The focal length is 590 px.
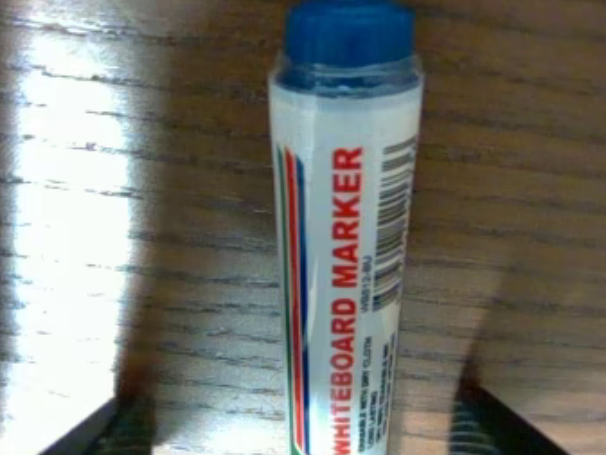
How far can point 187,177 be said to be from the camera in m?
0.07

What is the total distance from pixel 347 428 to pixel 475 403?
0.02 m

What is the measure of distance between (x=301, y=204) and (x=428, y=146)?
0.02 metres

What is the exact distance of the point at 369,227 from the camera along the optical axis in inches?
2.42

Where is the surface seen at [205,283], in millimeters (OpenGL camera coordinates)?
(-14, -8, -83)

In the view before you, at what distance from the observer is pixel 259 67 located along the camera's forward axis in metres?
0.07

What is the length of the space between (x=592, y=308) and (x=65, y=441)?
75 millimetres

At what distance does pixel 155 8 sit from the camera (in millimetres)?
65

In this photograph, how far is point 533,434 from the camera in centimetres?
7.5

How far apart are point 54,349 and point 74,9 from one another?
0.05 m

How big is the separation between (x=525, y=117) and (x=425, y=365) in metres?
0.04

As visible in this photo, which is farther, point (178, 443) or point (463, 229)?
point (178, 443)

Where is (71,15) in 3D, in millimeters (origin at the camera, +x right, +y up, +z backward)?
(-26, 24, -65)

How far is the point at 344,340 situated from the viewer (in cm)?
6.9

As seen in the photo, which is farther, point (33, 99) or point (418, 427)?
point (418, 427)

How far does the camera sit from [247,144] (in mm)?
73

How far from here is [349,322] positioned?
67 millimetres

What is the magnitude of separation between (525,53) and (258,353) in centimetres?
5.6

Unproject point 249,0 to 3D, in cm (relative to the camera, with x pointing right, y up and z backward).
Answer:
(-0.6, 2.5, -6.5)

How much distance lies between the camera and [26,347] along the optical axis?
8.9 centimetres

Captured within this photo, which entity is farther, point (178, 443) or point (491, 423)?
point (178, 443)
